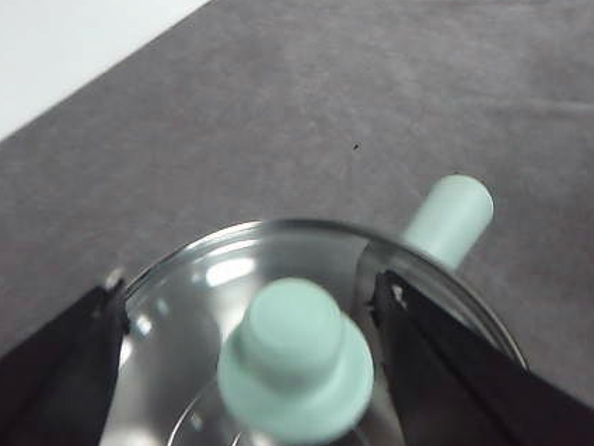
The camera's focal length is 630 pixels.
check: width of the knob < 0.1 metres? Write 1 for yes and 0 for no. -> 1
Give the depth of the knob relative to the camera. (Unit: metres) -> approximately 0.19 metres
